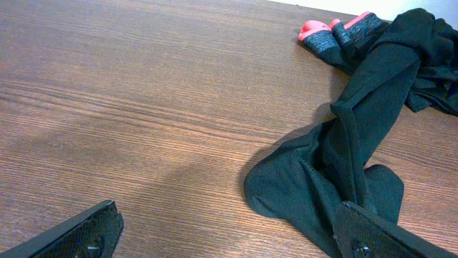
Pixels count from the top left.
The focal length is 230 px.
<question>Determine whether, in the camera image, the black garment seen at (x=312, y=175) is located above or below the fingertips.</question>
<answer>above</answer>
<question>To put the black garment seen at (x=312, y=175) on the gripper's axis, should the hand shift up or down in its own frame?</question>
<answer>down</answer>
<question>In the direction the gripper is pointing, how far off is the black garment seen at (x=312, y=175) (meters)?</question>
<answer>0.093</answer>
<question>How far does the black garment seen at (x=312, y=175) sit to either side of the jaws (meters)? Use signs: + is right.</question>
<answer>0.073</answer>
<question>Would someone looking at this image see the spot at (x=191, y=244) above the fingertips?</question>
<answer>no</answer>
